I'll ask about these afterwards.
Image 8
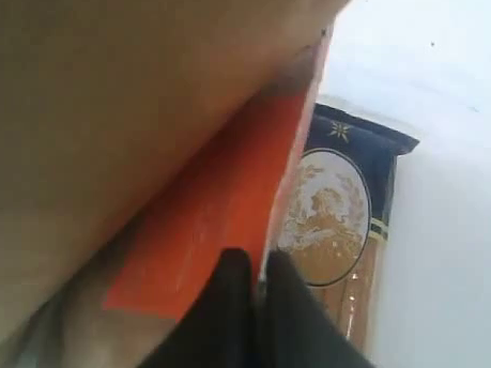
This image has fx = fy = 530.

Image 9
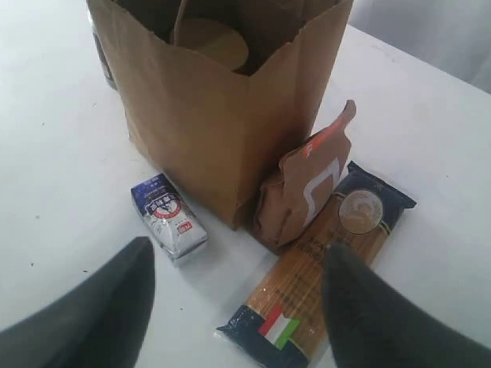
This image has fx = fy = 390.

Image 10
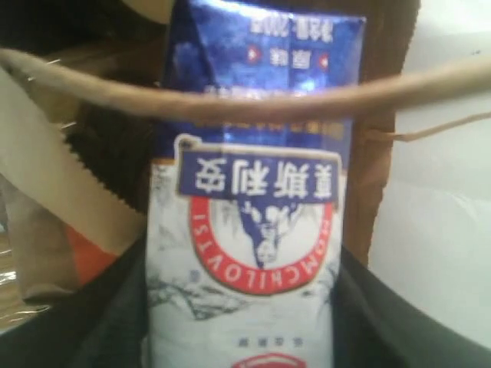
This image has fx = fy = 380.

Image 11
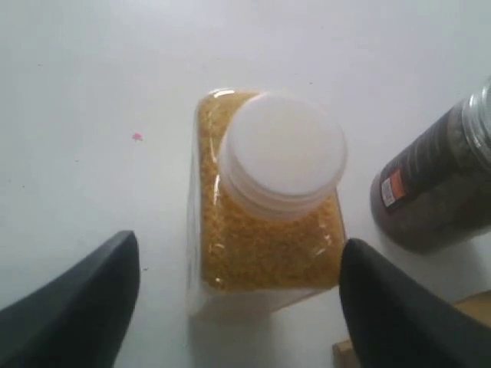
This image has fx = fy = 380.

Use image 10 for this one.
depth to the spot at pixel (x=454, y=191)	0.559 m
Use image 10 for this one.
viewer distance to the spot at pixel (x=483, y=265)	0.539 m
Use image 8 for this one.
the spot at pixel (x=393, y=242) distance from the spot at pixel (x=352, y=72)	0.111 m
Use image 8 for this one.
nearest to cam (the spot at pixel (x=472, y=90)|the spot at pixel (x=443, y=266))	the spot at pixel (x=443, y=266)
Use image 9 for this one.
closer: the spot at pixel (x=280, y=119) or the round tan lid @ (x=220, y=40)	the spot at pixel (x=280, y=119)
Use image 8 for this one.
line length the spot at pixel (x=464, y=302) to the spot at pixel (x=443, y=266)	0.022 m
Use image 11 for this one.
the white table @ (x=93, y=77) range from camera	0.300 m
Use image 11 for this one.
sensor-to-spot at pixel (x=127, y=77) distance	0.305 m
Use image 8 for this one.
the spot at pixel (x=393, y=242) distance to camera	0.295 m
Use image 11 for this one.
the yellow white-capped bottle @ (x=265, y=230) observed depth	0.126 m
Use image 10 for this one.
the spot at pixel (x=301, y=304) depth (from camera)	0.077 m
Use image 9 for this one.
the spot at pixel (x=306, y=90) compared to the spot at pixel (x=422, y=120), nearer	the spot at pixel (x=306, y=90)
